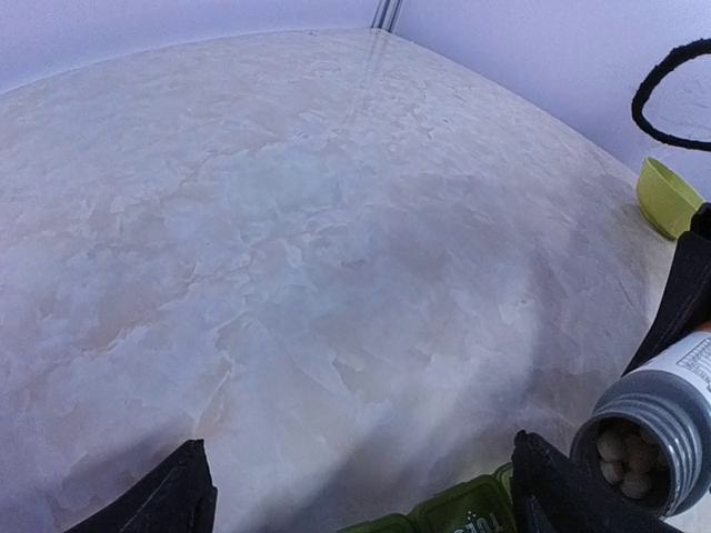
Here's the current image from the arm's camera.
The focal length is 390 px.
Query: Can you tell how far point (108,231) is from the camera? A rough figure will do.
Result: ~0.15 meters
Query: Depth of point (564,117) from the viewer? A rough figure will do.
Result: ~0.56 meters
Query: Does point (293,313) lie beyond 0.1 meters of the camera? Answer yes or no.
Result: yes
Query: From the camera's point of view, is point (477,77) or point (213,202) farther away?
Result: point (477,77)
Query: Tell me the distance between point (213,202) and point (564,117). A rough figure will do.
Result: ~0.60 meters
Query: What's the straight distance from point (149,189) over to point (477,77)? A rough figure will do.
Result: ~0.51 meters
